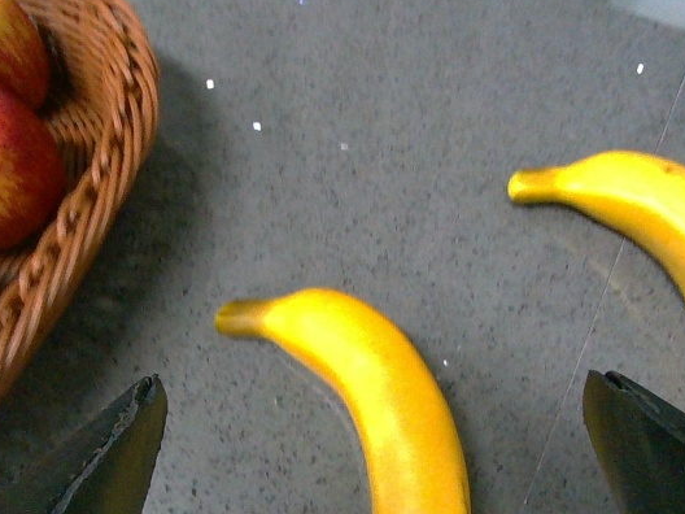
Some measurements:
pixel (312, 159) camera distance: 12 inches.
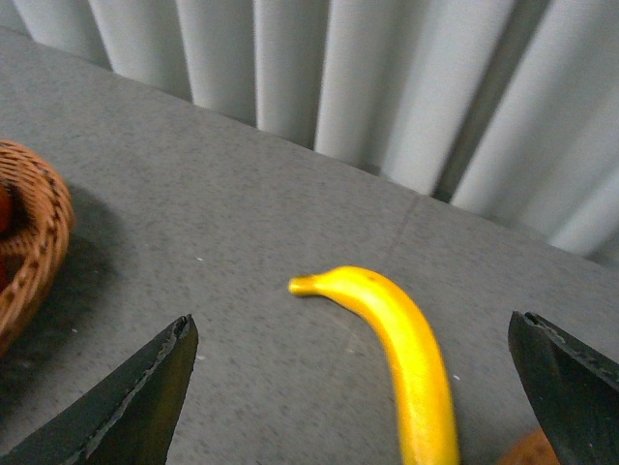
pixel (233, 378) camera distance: 11 inches.
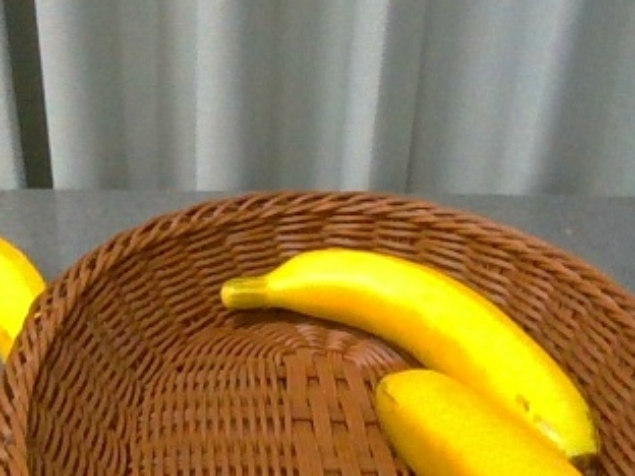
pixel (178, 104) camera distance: 25 inches.
